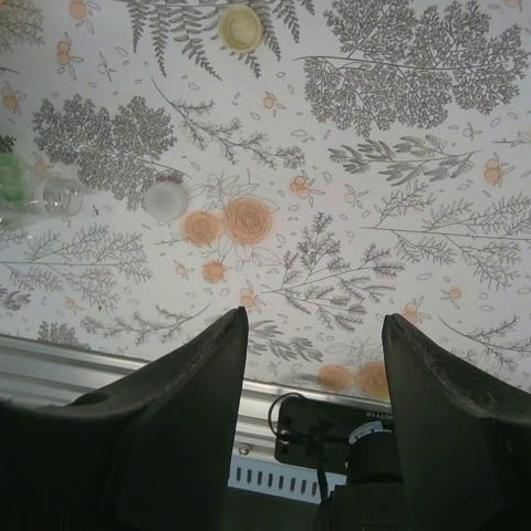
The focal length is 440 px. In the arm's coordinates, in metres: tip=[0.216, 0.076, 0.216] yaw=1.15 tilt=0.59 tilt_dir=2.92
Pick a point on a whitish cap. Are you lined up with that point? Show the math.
Whitish cap: pixel (166, 199)
Going straight down, the gripper lands at: (351, 214)
Gap right in the image ≈ -0.152 m
Gap up in the image ≈ 0.009 m
Image right, in the arm's axes = (cos(yaw), sin(yaw)) = (cos(1.15), sin(1.15)) = (0.408, 0.913)
Image up, in the arm's axes = (-sin(yaw), cos(yaw)) = (-0.913, 0.408)
Move = gap right · image right + gap up · image up = -0.152 · (0.408, 0.913) + 0.009 · (-0.913, 0.408) = (-0.070, -0.135) m
Goal = tip + move = (0.216, 0.076) + (-0.070, -0.135) = (0.146, -0.059) m
Length of the move = √((-0.070)² + (-0.135)²) = 0.152 m
Lined up (within 0.02 m)? 0.152 ≥ 0.02, so no
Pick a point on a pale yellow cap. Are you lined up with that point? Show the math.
Pale yellow cap: pixel (240, 24)
Going straight down, the gripper lands at: (351, 214)
Gap right in the image ≈ -0.083 m
Gap up in the image ≈ 0.137 m
Image right, in the arm's axes = (cos(yaw), sin(yaw)) = (cos(1.15), sin(1.15)) = (0.408, 0.913)
Image up, in the arm's axes = (-sin(yaw), cos(yaw)) = (-0.913, 0.408)
Move = gap right · image right + gap up · image up = -0.083 · (0.408, 0.913) + 0.137 · (-0.913, 0.408) = (-0.159, -0.020) m
Goal = tip + move = (0.216, 0.076) + (-0.159, -0.020) = (0.057, 0.056) m
Length of the move = √((-0.159)² + (-0.020)²) = 0.160 m
Lined up (within 0.02 m)? 0.160 ≥ 0.02, so no
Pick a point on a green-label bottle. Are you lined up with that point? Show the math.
Green-label bottle: pixel (8, 190)
Going straight down, the gripper lands at: (351, 214)
Gap right in the image ≈ -0.272 m
Gap up in the image ≈ 0.017 m
Image right, in the arm's axes = (cos(yaw), sin(yaw)) = (cos(1.15), sin(1.15)) = (0.408, 0.913)
Image up, in the arm's axes = (-sin(yaw), cos(yaw)) = (-0.913, 0.408)
Move = gap right · image right + gap up · image up = -0.272 · (0.408, 0.913) + 0.017 · (-0.913, 0.408) = (-0.126, -0.241) m
Goal = tip + move = (0.216, 0.076) + (-0.126, -0.241) = (0.090, -0.165) m
Length of the move = √((-0.126)² + (-0.241)²) = 0.272 m
Lined up (within 0.02 m)? 0.272 ≥ 0.02, so no
